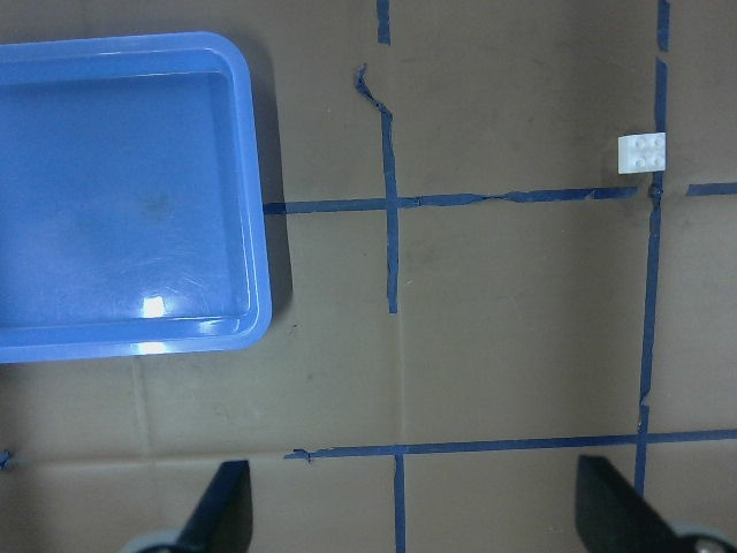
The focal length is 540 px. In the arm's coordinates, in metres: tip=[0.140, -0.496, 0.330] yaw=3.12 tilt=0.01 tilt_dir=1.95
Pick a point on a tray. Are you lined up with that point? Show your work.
Tray: at (128, 196)
Going straight down, the gripper lands at: (383, 294)
Error right in the image ≈ -0.225 m
Error up in the image ≈ 0.095 m
Image right, in the arm's axes = (cos(yaw), sin(yaw)) = (cos(3.12), sin(3.12)) = (-1.000, 0.022)
Image up, in the arm's axes = (-sin(yaw), cos(yaw)) = (-0.022, -1.000)
Move = error right × image right + error up × image up = -0.225 × (-1.000, 0.022) + 0.095 × (-0.022, -1.000) = (0.223, -0.100) m
Goal = tip + move = (0.140, -0.496) + (0.223, -0.100) = (0.363, -0.596) m
Length of the move = √(0.223² + (-0.100)²) = 0.244 m
Lined up (within 0.02 m)? 0.244 ≥ 0.02, so no
